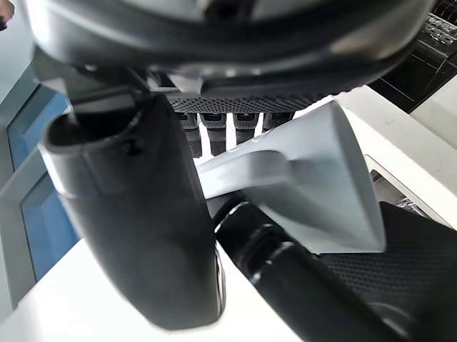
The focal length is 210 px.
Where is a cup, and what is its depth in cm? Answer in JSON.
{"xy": [308, 187], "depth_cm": 8.2}
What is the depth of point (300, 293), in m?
0.06
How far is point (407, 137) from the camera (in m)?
0.25
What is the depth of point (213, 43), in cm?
4.3
